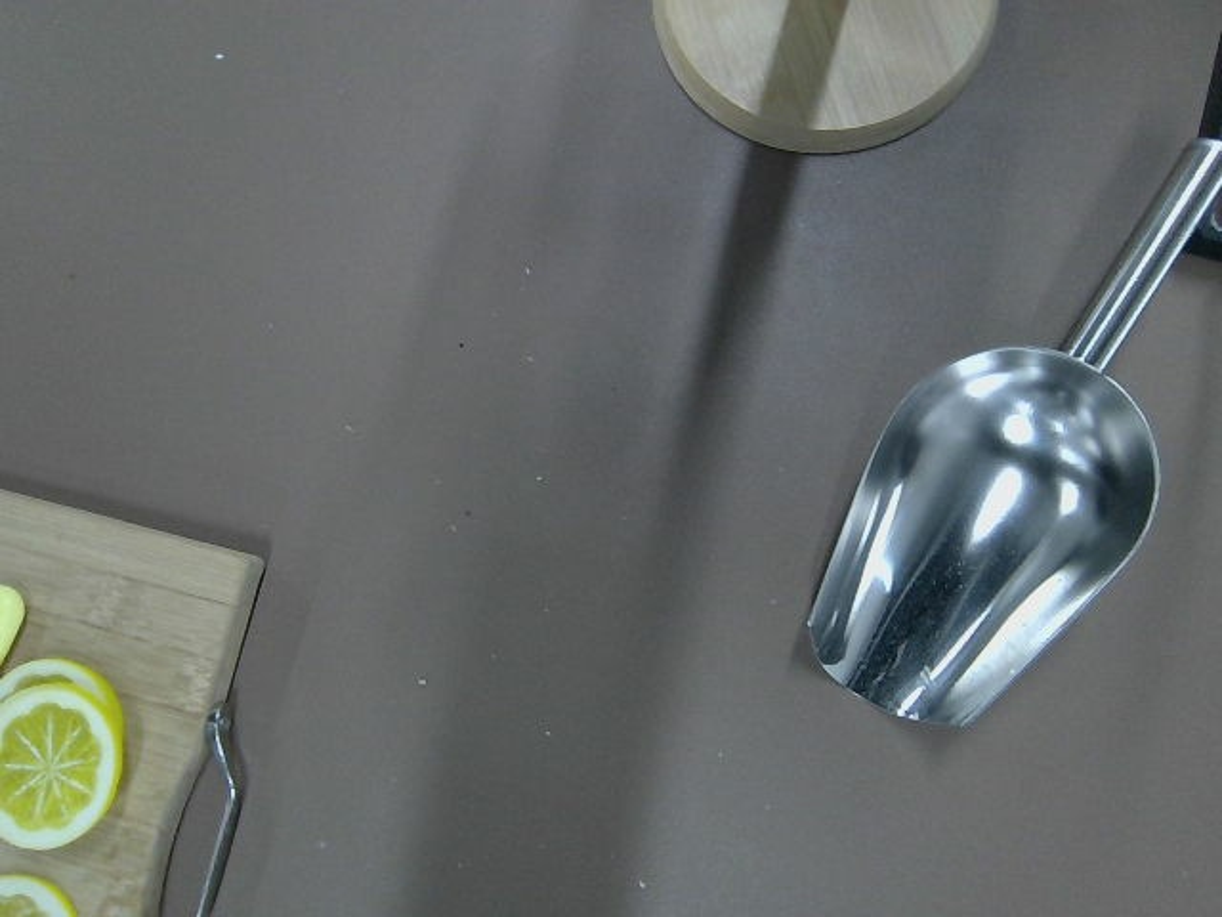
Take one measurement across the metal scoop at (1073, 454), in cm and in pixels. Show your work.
True size ≈ 8.5 cm
Edges: (972, 357), (1147, 525)
Size in pixels = √((1147 - 972)² + (525 - 357)²) = 243 px
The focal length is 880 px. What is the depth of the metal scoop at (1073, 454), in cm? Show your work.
Depth = focal length × true size / size in pixels = 880 × 8.5 / 243 = 30.8 cm
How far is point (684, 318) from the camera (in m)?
0.38
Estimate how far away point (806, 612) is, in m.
0.36
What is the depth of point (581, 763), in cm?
35.6
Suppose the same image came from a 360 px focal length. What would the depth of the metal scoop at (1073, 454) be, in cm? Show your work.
Depth = focal length × true size / size in pixels = 360 × 8.5 / 243 = 12.6 cm
